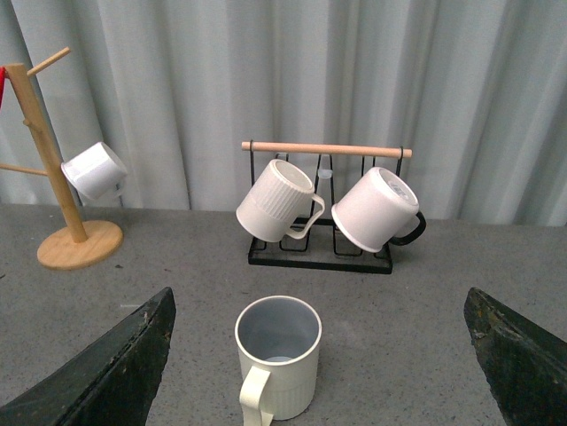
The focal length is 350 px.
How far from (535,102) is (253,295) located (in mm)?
543

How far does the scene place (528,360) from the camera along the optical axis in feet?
0.25

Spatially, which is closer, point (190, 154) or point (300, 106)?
point (300, 106)

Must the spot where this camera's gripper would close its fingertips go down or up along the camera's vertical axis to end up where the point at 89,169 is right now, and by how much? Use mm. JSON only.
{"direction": "up", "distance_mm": 93}

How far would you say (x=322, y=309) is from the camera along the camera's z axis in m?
0.48

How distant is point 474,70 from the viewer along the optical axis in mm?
553

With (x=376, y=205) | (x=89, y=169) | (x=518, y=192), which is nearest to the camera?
(x=376, y=205)

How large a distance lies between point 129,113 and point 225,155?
6.89 inches

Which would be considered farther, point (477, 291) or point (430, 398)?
point (430, 398)

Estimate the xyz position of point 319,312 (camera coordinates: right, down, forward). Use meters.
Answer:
(0.047, 0.128, 0.475)

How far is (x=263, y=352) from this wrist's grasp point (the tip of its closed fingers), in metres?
0.33

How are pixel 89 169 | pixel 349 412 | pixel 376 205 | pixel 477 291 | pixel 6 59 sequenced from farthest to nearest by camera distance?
pixel 6 59 > pixel 89 169 > pixel 376 205 > pixel 349 412 > pixel 477 291

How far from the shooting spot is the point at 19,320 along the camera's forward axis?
18.16 inches

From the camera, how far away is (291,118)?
62.4cm

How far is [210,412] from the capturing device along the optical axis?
35.9cm

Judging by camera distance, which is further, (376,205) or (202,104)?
(202,104)

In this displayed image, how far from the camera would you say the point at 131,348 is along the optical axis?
7.5 cm

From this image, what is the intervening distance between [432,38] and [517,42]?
0.13 meters

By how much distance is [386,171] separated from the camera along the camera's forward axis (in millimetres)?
497

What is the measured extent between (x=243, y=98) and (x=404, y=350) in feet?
1.46

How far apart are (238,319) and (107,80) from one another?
1.623ft

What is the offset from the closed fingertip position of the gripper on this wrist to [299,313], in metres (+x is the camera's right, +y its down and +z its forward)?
(0.007, 0.077, 0.264)

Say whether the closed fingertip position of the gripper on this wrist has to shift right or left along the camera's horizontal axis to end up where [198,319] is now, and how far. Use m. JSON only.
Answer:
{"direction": "left", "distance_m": 0.122}

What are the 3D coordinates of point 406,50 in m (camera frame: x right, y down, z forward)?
(0.189, -0.259, 0.544)

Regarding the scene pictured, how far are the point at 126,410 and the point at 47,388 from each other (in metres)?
0.02

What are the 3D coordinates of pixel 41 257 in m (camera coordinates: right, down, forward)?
(-0.392, 0.065, 0.564)

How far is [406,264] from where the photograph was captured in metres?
0.56
